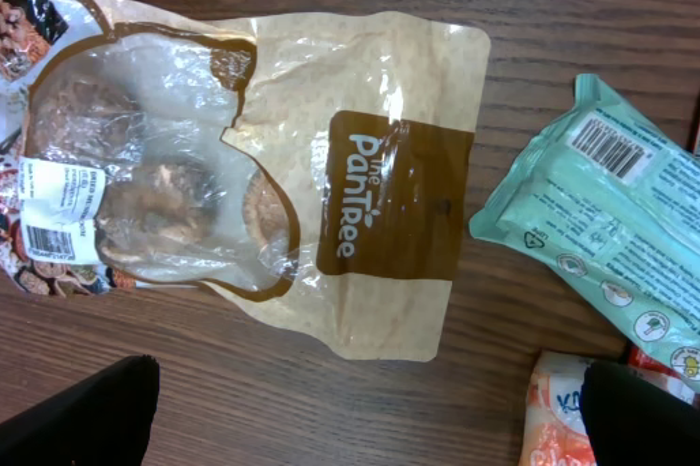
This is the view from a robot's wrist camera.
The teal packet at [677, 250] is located 13.8 cm from the end effector's fingertips.
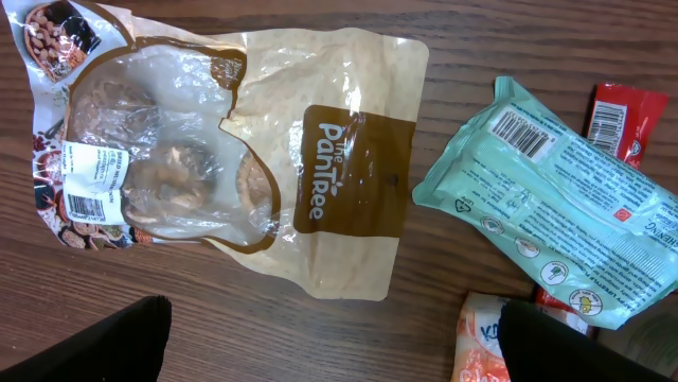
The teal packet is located 13.7 cm from the end effector's fingertips.
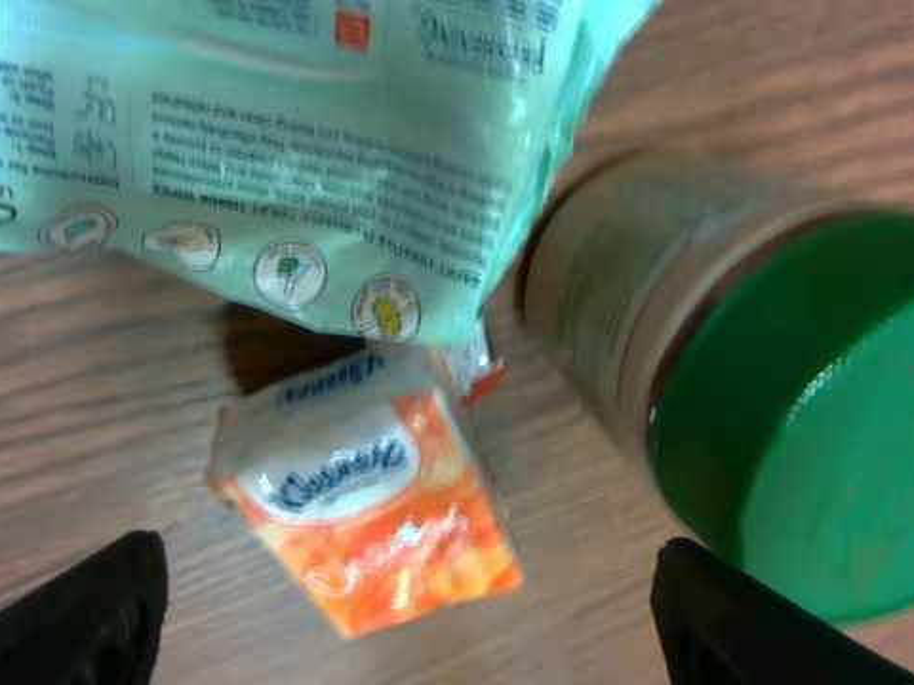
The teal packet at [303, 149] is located 6.9 cm from the end effector's fingertips.
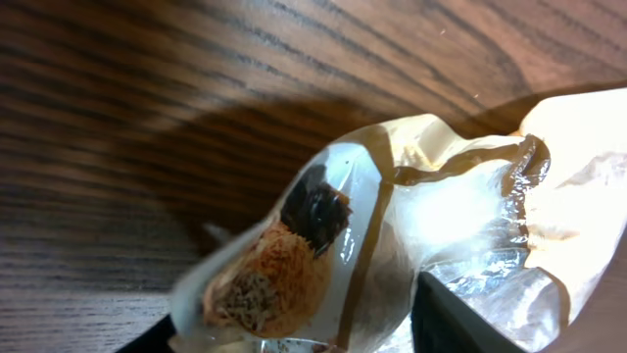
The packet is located 6.6 cm from the end effector's fingertips.
